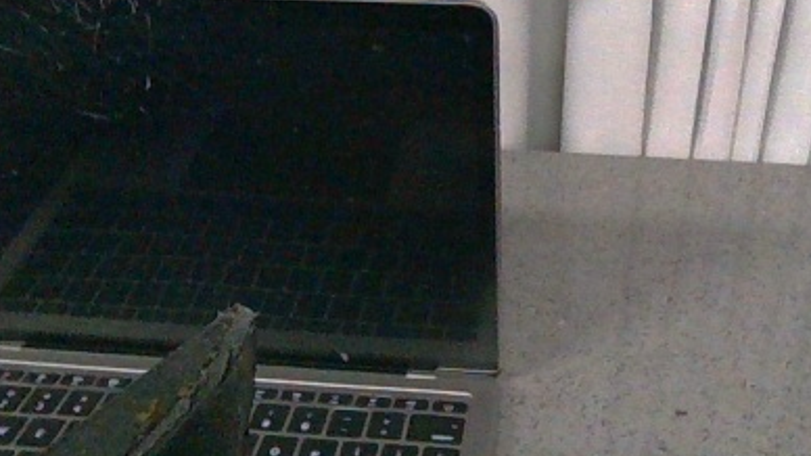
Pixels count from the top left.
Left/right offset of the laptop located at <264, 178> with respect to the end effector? Around 0.12 meters to the left.
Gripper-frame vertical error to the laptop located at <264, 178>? Move the gripper 0.12 meters down.
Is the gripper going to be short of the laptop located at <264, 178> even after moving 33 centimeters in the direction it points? no
